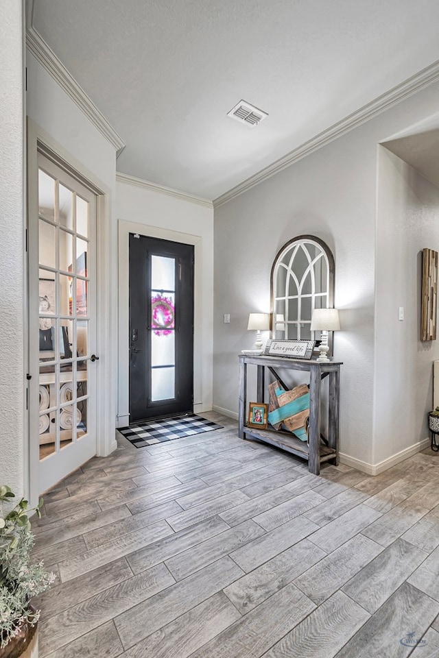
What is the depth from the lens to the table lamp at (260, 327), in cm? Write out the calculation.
Opposite edges: (259, 312), (257, 350)
Actual size parallel to the image plane: about 39.4 cm
Size in the image = sqrt((259 - 257)^2 + (350 - 312)^2) = 38 px
Focal length: about 310 px
Depth = focal length * actual size / size in the image = 310 * 39.4 / 38 = 321.4 cm
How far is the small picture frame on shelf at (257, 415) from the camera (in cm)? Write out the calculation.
Opposite edges: (257, 402), (257, 429)
Actual size parallel to the image plane: about 26.4 cm
Size in the image = 429 - 402 = 27 px
Depth = focal length * actual size / size in the image = 310 * 26.4 / 27 = 303.1 cm
